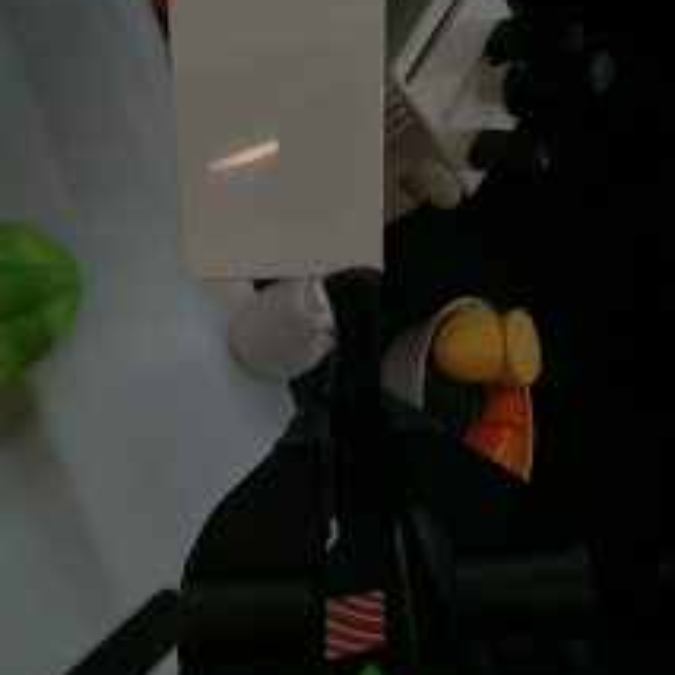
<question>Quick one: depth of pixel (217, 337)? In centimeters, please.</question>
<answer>Approx. 29 cm</answer>
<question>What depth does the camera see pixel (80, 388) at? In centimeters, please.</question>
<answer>Approx. 24 cm</answer>
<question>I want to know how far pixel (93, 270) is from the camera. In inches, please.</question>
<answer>Approx. 10 in</answer>
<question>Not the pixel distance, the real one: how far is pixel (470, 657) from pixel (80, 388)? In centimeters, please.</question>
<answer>Approx. 22 cm</answer>
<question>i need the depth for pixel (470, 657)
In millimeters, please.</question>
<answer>Approx. 71 mm</answer>
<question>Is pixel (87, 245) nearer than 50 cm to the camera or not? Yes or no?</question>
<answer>Yes</answer>
